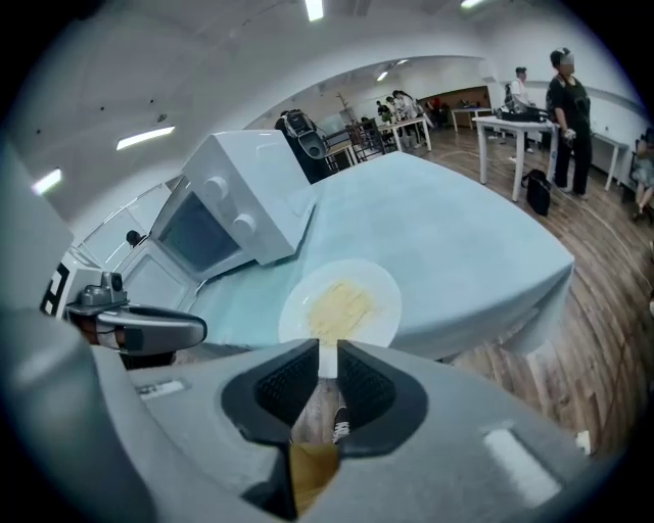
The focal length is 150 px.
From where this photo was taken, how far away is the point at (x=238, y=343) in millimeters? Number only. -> 205
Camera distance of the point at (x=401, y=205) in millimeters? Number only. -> 280
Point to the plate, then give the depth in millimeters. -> (x=380, y=290), 168mm
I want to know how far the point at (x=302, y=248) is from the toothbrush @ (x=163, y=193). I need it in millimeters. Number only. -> no toothbrush visible
